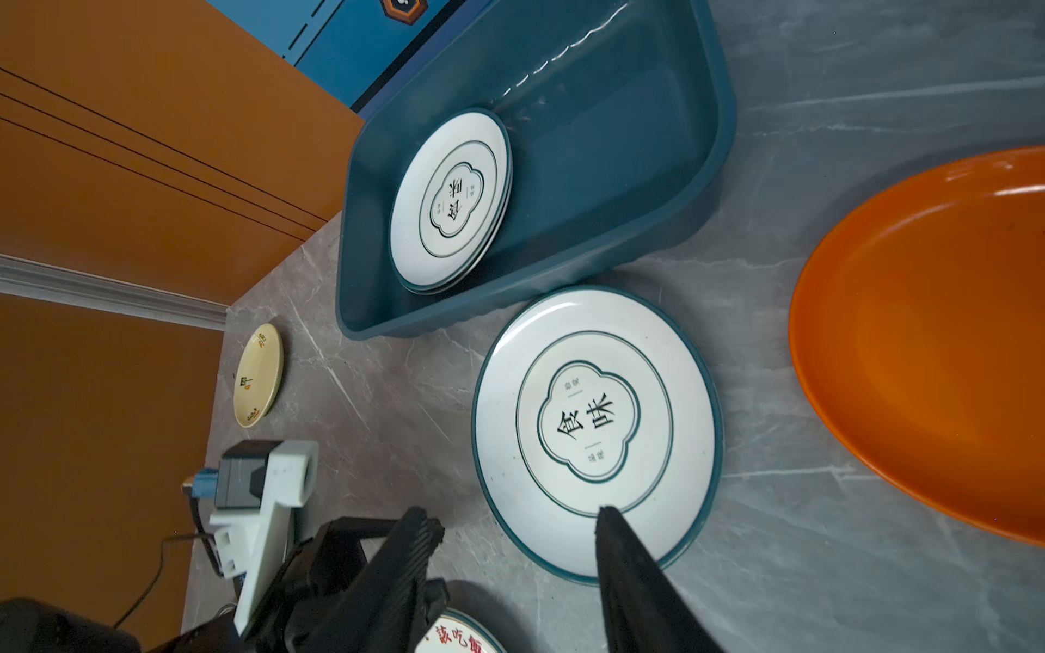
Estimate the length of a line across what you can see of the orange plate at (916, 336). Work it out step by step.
Actual size ≈ 13.7 cm
Edge pixels: (917, 176), (917, 497)
Apparent size = 497 − 176 = 321 px
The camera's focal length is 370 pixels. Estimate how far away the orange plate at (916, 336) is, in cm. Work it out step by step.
Distance = focal length × actual size / apparent size = 370 × 13.7 / 321 = 15.8 cm
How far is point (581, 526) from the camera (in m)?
0.246
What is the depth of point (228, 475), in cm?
20.5
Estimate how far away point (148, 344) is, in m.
0.700
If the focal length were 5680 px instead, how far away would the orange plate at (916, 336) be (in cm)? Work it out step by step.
Distance = focal length × actual size / apparent size = 5680 × 13.7 / 321 = 242.4 cm
